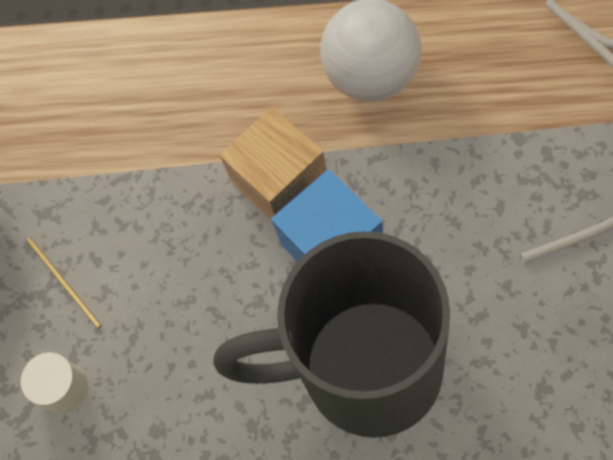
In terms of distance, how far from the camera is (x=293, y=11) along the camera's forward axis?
58.0 cm

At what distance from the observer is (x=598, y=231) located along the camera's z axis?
0.502m

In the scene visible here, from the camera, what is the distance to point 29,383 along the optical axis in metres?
0.485

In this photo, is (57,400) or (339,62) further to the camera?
(339,62)

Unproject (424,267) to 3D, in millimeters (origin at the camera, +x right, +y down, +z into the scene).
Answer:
(51, 16, 404)

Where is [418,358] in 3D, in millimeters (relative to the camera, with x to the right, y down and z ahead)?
(58, 67, 490)

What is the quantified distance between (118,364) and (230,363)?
11.1 centimetres

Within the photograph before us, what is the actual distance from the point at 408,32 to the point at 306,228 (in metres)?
0.123

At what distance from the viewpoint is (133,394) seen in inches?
19.82

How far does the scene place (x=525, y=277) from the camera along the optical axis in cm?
50.3

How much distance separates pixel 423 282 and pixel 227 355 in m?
0.093

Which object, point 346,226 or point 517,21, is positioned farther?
point 517,21

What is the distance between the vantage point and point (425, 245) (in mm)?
515

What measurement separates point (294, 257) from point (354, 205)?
0.170 feet

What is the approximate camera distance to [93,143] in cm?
56.2

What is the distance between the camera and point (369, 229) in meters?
0.479

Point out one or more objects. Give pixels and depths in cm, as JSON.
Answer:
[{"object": "ball", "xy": [371, 50], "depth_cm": 50.3}, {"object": "cap", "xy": [54, 382], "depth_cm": 48.3}]

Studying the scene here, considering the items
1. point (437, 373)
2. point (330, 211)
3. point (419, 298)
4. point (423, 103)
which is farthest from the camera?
point (423, 103)
